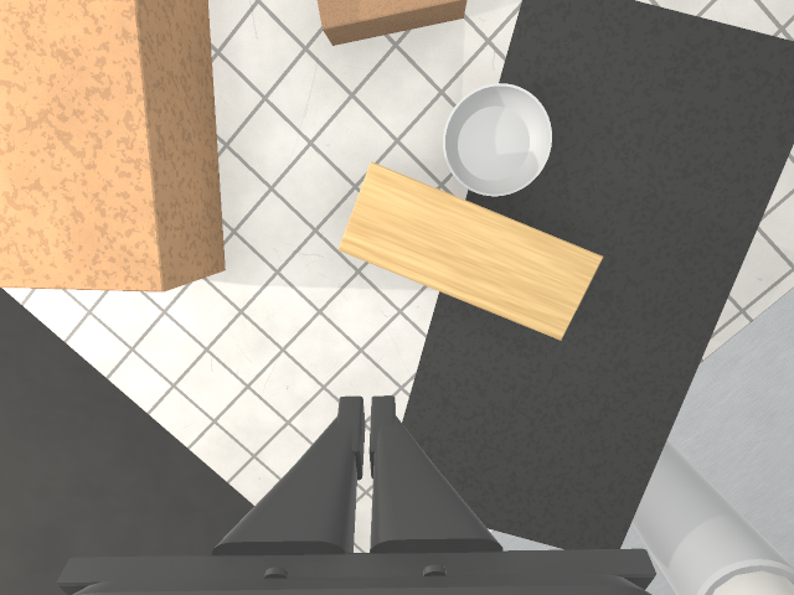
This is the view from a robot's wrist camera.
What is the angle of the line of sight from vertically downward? 13 degrees.
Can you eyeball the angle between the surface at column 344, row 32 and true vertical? 0 degrees.
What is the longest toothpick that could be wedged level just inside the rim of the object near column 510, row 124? 0.07 m.
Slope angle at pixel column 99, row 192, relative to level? 0 degrees.
